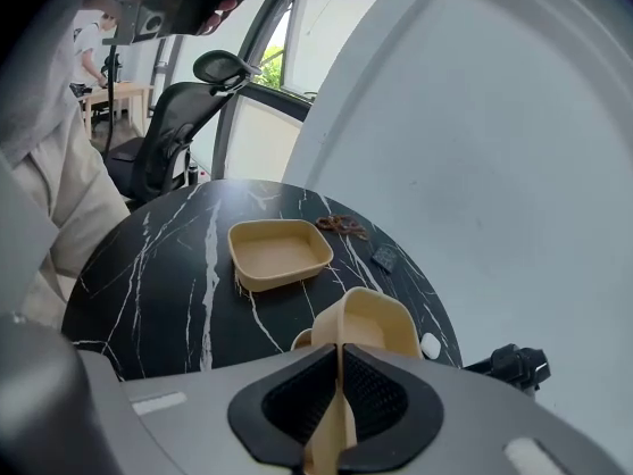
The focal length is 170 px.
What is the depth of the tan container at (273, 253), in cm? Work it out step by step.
Real size: about 16.3 cm
Edges: (234, 261), (322, 237)
Size in pixels = sqrt((322 - 234)^2 + (261 - 237)^2) = 91 px
Depth = focal length * real size / size in pixels = 170 * 16.3 / 91 = 30.5 cm
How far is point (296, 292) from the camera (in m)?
0.273
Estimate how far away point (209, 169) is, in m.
1.133
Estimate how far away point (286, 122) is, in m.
0.782
